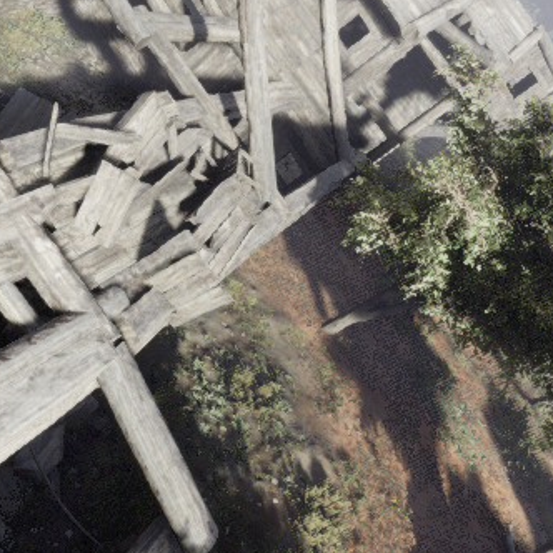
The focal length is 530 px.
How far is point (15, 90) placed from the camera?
41.6 ft

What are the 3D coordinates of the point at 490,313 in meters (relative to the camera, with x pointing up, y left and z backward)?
(-0.65, -4.29, -11.01)

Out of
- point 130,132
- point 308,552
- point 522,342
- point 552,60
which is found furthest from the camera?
point 552,60

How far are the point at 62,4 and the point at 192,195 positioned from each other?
11.0 m

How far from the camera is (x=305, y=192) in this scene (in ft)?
36.0

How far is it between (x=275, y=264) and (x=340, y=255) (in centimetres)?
371

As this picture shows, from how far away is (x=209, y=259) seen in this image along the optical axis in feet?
24.9

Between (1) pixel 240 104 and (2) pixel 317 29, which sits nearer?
(1) pixel 240 104

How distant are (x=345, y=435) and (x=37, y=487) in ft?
20.7

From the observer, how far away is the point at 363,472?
11751 mm

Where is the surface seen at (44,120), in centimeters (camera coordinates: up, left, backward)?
(351, 519, -1144)

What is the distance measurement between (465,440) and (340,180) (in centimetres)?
766

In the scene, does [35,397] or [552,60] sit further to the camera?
[552,60]

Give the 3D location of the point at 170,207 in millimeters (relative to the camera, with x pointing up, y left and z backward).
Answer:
(1070, 1567, -7850)

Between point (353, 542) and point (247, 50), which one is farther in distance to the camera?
point (353, 542)

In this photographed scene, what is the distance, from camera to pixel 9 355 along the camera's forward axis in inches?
205

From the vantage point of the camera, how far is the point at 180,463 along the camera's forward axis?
21.2 ft

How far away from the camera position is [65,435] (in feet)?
28.0

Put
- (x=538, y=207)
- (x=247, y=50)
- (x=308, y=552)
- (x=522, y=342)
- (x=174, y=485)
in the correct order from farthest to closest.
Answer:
(x=522, y=342), (x=538, y=207), (x=308, y=552), (x=247, y=50), (x=174, y=485)

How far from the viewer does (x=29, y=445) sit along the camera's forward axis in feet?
24.8

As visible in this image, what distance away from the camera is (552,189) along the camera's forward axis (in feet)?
33.1

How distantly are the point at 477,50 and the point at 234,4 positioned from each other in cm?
860

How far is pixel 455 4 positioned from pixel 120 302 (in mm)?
14594
